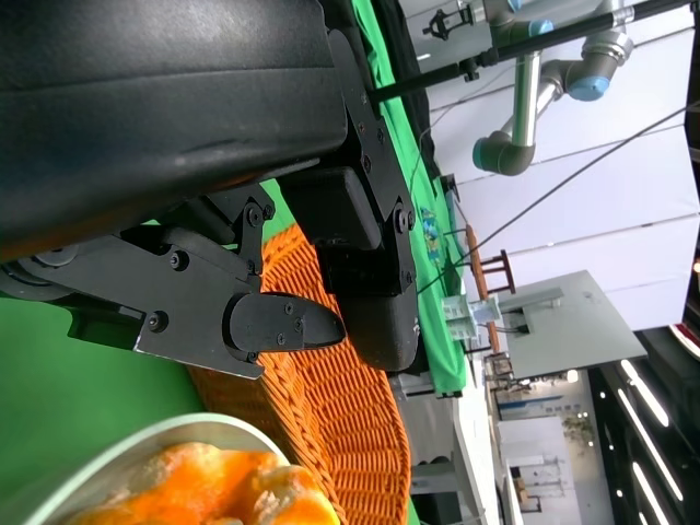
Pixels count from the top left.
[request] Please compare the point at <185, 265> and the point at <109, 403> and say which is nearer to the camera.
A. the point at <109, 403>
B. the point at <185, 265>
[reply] B
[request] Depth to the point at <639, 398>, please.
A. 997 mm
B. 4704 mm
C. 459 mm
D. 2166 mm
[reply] B
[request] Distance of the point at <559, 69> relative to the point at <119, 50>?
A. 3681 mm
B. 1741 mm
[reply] B
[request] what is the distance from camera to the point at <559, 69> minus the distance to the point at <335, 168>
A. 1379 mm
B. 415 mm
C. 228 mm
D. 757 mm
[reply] A
